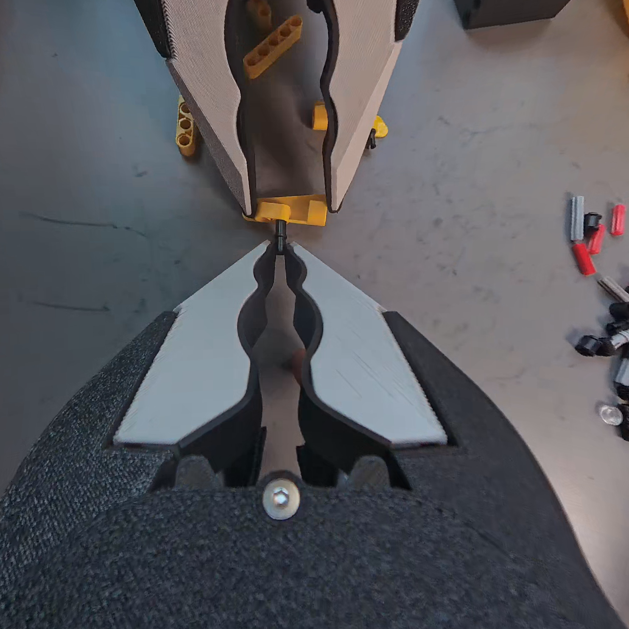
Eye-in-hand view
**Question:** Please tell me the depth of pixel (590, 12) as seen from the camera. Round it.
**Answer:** Looks like 20 cm.

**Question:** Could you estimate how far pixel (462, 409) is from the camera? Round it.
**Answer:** Looks like 8 cm.

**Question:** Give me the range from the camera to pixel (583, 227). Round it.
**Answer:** 18 cm from the camera.

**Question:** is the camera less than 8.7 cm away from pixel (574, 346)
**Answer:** no

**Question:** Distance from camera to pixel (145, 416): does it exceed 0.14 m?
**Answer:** no

